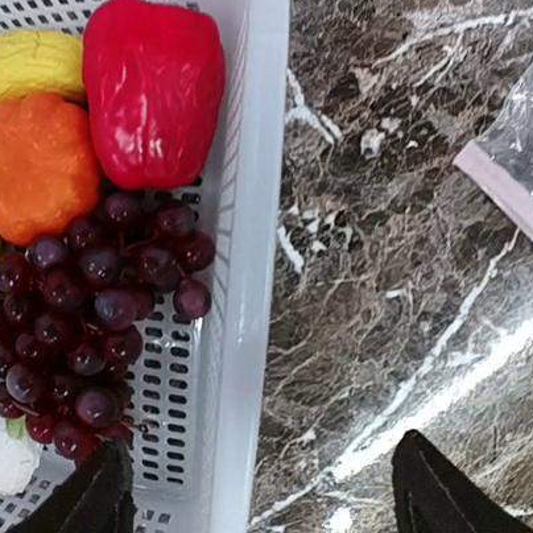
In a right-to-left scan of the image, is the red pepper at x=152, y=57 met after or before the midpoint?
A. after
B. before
A
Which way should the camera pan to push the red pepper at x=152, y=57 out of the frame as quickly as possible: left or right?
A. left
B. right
B
